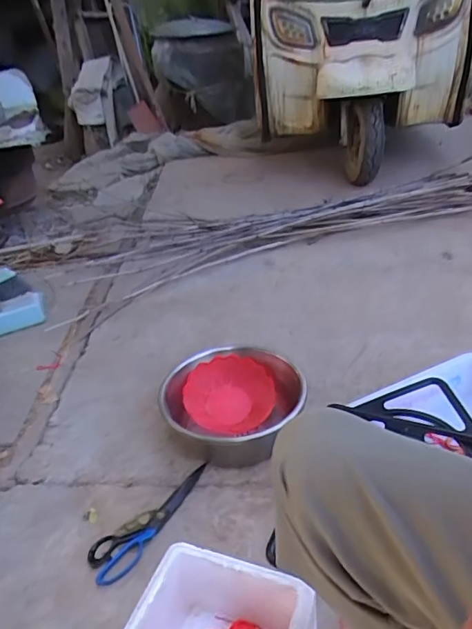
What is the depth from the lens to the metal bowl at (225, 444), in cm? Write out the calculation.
Edges: (158, 403), (305, 403)
Actual size across the line of sight ≈ 33.1 cm
Size in the image = 305 − 158 = 147 px
Focal length ≈ 490 px
Distance from the camera = focal length × actual size ÷ size in the image = 490 × 33.1 ÷ 147 = 110.3 cm
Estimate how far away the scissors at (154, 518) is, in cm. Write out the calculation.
Edges: (87, 555), (205, 468)
Actual size across the line of sight ≈ 28.0 cm
Size in the image = √((205 − 87)² + (555 − 468)²) = 147 px
Distance from the camera = focal length × actual size ÷ size in the image = 490 × 28.0 ÷ 147 = 93.3 cm
